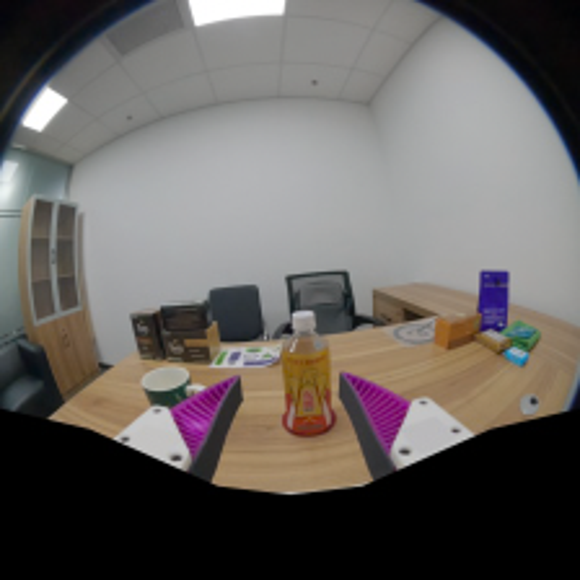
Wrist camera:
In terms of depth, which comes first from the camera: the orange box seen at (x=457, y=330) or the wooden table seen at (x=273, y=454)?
wooden table
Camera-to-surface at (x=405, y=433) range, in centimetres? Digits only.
6.6
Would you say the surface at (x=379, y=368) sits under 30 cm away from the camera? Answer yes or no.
no
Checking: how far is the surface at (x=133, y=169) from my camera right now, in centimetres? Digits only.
154.3
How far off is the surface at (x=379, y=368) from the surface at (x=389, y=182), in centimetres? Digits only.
191.2
